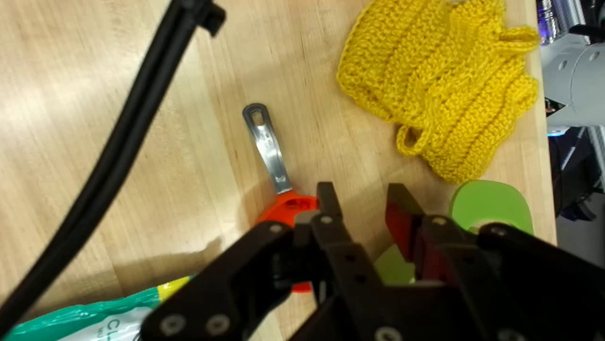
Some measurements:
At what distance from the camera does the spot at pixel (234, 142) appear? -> Around 27.7 cm.
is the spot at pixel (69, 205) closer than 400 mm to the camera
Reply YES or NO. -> YES.
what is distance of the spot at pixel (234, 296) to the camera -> Around 9.1 cm.
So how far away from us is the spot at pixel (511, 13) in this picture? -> Around 36.1 cm.
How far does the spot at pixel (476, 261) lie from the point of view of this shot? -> Around 9.7 cm.
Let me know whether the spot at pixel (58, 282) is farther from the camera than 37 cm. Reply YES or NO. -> NO.
